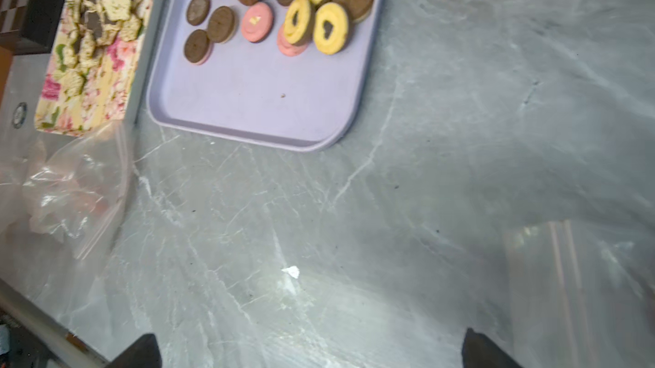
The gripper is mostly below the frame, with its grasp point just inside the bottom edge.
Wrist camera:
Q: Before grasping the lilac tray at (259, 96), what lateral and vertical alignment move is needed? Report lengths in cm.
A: 4.5 centimeters to the left and 2.9 centimeters up in the tool frame.
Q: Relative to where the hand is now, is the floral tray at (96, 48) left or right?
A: Going by the photo, left.
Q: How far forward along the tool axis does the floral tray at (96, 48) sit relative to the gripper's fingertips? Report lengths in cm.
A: Roughly 33.9 centimeters ahead of the tips.
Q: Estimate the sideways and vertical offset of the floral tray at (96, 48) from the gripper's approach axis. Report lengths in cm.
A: To center the floral tray at (96, 48) on the tool axis, the gripper moves 26.7 centimeters to the left and 4.8 centimeters up.
